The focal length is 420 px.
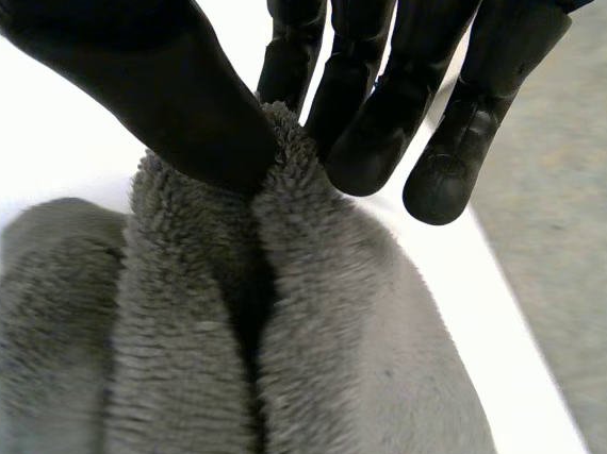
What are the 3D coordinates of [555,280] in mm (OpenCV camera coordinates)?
(370, 78, 612)

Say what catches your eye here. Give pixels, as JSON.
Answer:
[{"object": "grey towel", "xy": [318, 379]}]

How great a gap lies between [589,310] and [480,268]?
150 mm

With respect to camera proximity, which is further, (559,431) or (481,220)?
(481,220)

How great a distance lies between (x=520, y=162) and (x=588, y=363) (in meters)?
0.323

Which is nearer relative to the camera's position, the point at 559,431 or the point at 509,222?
the point at 559,431

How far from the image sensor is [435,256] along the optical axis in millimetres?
531

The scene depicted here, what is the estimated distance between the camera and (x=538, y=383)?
530 millimetres

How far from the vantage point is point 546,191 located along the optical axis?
2.141 ft

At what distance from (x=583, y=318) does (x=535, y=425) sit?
0.650ft

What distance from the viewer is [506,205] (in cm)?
69.3

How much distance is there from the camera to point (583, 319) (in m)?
0.574

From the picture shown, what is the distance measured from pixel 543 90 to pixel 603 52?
0.306ft

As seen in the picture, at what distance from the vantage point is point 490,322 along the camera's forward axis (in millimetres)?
530

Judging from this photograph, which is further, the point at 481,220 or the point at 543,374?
the point at 481,220

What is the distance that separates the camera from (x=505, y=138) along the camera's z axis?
28.53 inches

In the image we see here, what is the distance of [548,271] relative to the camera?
621mm

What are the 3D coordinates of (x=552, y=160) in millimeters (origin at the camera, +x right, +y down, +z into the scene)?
(394, -107, 660)
